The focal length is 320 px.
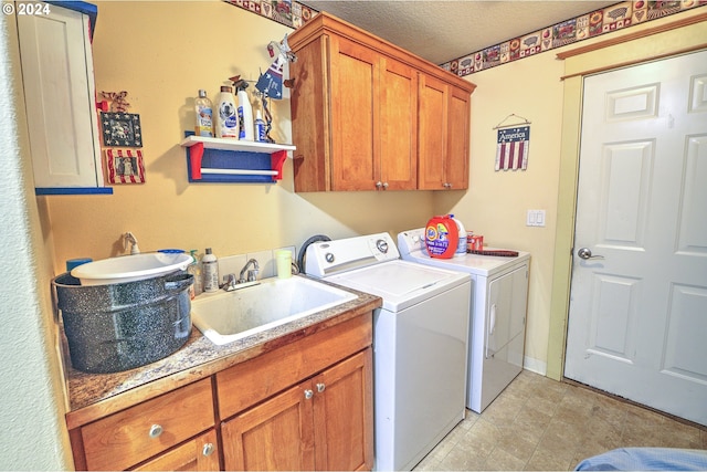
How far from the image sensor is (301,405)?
3.86 feet

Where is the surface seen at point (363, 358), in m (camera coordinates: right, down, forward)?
(0.05, 0.55, 1.40)

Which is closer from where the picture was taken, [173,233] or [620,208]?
[173,233]

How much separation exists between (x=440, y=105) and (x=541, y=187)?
93cm

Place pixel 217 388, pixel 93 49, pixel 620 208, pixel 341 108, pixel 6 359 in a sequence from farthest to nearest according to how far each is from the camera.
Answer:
pixel 620 208, pixel 341 108, pixel 93 49, pixel 217 388, pixel 6 359

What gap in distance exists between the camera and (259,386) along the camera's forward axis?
1.06 metres

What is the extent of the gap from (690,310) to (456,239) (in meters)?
1.33

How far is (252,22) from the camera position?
1.63 metres

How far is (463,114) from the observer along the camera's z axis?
2.48m

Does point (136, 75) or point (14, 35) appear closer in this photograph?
point (14, 35)

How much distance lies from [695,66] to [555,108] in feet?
2.13

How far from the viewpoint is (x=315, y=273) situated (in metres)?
1.77

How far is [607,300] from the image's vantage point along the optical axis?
2.06 m

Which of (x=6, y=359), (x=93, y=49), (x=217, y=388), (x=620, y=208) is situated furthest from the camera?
(x=620, y=208)

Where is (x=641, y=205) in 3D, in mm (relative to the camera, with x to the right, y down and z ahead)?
(1718, -185, 1881)

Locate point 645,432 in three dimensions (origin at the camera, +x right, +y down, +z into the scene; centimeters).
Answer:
(165, 111, 178)

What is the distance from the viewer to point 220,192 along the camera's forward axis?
1.59 meters

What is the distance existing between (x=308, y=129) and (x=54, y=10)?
1034 millimetres

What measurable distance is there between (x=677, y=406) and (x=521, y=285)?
1044mm

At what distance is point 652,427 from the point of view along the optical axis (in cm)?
181

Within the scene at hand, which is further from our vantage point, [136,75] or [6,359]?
[136,75]

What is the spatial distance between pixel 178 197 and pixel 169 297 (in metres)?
0.72

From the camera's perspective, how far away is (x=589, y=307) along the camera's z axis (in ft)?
7.00
